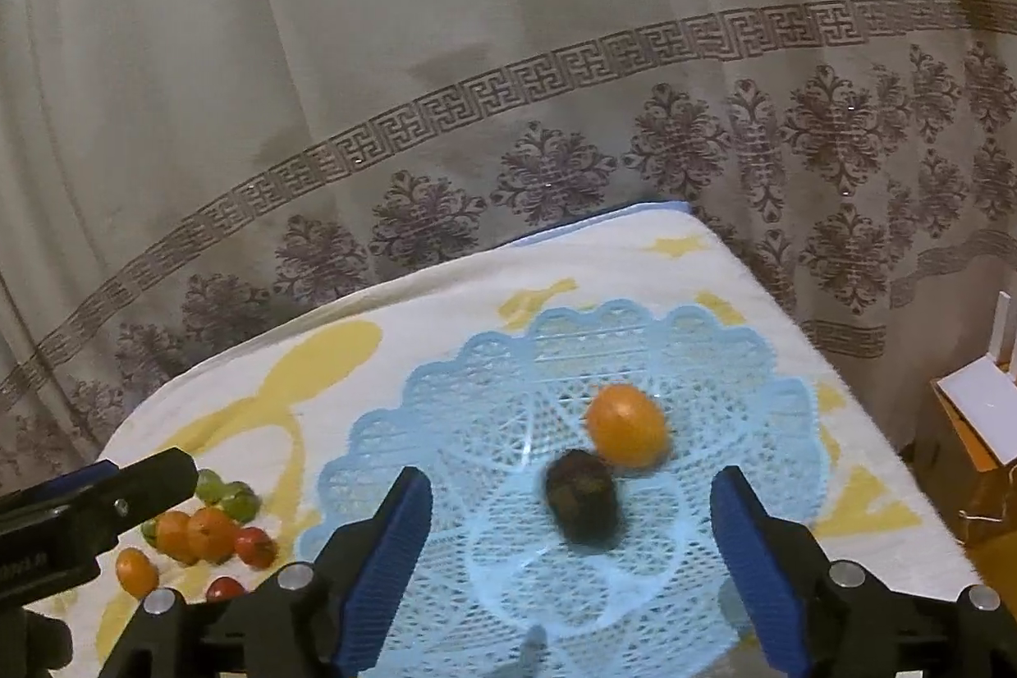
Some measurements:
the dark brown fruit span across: 3.0 centimetres
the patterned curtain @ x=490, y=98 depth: 50.0 centimetres
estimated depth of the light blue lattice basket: 21.0 centimetres
